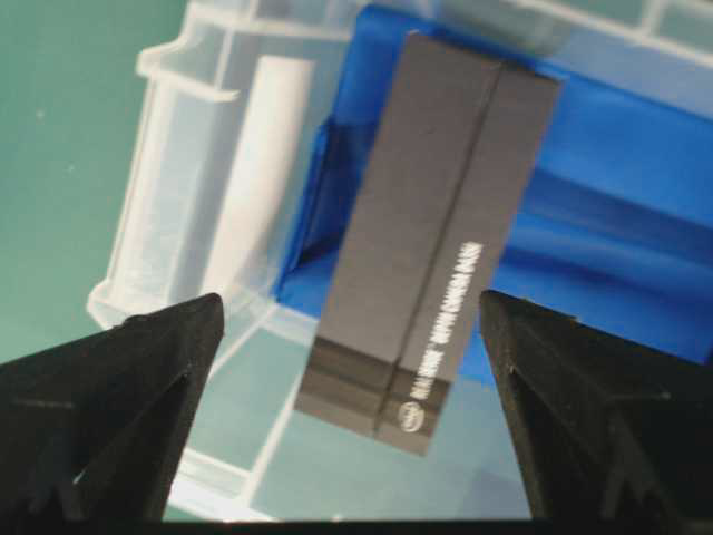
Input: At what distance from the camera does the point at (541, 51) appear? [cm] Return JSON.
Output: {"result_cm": 25.8}
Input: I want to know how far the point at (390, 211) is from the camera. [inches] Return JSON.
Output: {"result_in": 9.6}
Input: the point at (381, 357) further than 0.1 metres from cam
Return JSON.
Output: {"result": true}
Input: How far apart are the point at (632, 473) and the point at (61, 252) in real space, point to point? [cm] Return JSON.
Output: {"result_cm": 32.0}
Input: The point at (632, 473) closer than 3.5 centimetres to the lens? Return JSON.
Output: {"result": false}
